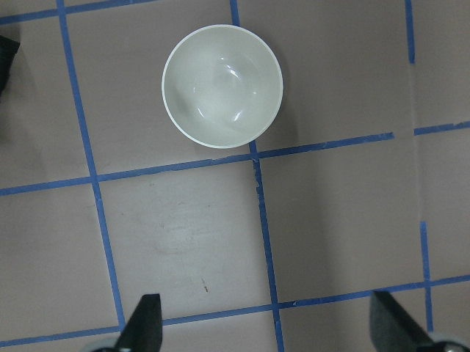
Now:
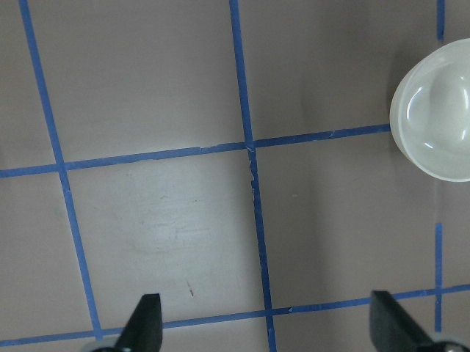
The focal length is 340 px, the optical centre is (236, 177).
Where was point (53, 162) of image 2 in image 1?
[88, 175]
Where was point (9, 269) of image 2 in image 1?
[47, 273]
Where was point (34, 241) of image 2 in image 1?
[69, 247]
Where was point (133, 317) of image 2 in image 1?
on the gripper
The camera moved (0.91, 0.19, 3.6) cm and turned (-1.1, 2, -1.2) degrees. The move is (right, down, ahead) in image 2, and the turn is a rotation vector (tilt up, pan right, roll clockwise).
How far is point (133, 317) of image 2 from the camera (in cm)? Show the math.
Same point in image 1: it moves with the camera, so can't triangulate
Depth by eye ≈ 12.4 cm
